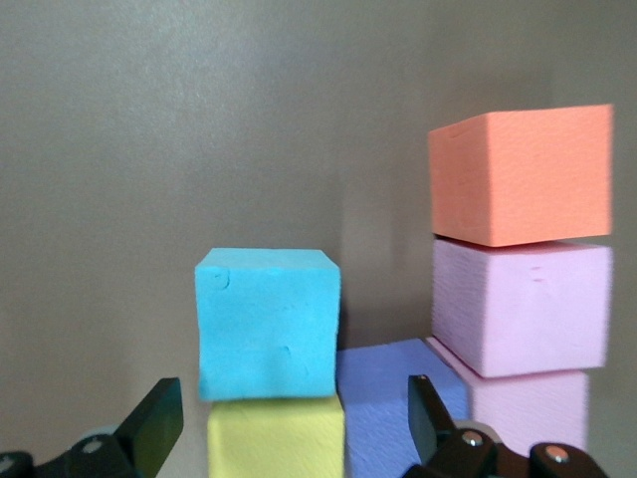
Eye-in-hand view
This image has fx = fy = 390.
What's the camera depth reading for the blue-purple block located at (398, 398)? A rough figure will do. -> 178 mm
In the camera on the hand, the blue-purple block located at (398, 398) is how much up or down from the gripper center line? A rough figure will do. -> down by 15 mm
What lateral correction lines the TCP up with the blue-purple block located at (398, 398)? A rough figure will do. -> right by 47 mm
